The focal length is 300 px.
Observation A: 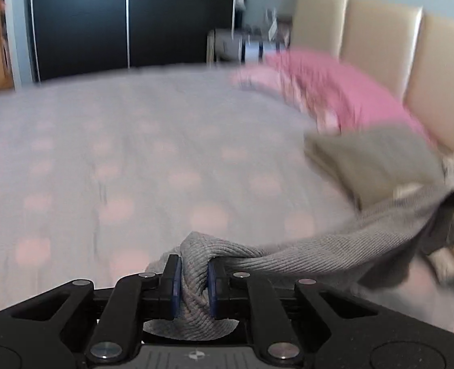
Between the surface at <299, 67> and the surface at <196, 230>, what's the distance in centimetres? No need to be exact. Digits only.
92
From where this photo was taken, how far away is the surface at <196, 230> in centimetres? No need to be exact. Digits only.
55
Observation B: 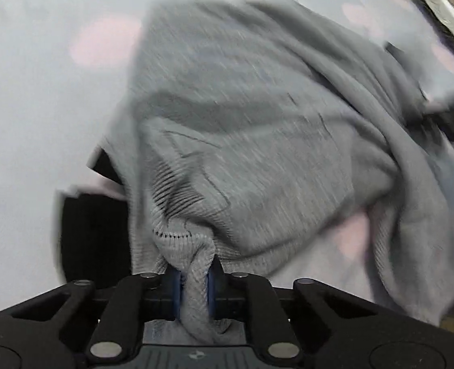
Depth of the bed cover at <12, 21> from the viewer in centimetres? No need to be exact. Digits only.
25
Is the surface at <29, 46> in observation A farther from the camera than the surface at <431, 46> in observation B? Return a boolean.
True
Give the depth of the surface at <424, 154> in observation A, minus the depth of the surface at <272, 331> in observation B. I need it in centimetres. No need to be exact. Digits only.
72
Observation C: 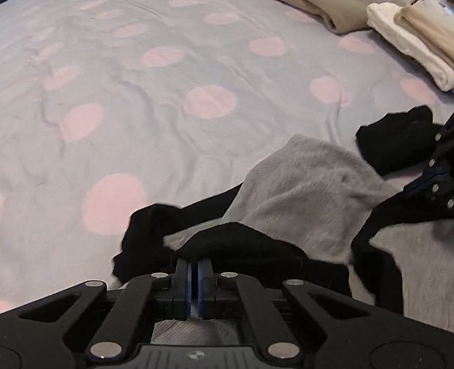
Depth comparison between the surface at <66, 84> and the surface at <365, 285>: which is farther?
surface at <66, 84>
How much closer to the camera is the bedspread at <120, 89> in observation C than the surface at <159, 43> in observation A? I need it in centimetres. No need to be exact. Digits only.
173
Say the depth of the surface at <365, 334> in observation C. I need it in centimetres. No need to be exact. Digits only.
6
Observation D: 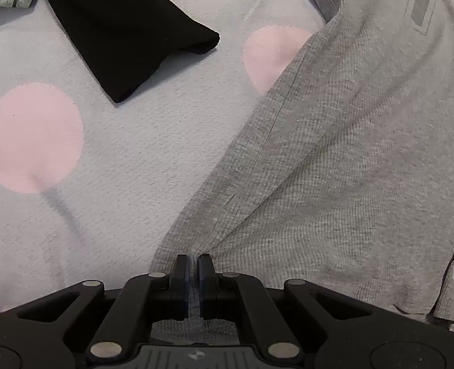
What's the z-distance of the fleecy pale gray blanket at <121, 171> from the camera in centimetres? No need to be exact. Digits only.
18
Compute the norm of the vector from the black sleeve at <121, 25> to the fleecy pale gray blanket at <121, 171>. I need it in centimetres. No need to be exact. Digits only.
10
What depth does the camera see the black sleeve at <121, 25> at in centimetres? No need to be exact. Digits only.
17
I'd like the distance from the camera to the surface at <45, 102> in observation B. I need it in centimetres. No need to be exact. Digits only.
22
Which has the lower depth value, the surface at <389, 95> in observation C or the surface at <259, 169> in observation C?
surface at <259, 169> in observation C
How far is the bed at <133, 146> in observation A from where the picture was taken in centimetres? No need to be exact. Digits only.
78
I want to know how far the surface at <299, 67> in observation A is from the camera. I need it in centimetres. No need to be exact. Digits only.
118
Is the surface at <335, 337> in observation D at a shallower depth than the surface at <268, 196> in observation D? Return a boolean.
True
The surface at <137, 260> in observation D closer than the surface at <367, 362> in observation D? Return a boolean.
False
